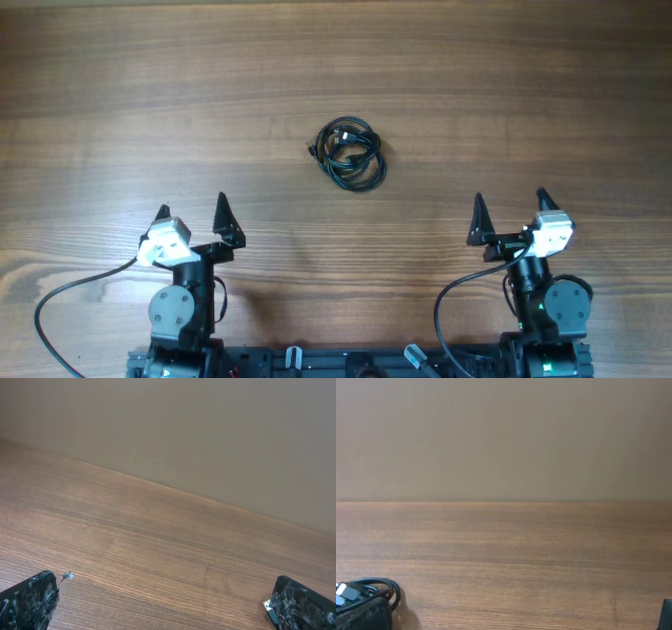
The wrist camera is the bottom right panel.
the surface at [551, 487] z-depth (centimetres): 62
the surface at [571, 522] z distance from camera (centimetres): 52
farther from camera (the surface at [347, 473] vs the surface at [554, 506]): surface at [347, 473]
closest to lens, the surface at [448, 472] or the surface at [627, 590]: surface at [627, 590]
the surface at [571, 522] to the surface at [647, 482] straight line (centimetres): 20
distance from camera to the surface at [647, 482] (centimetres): 57
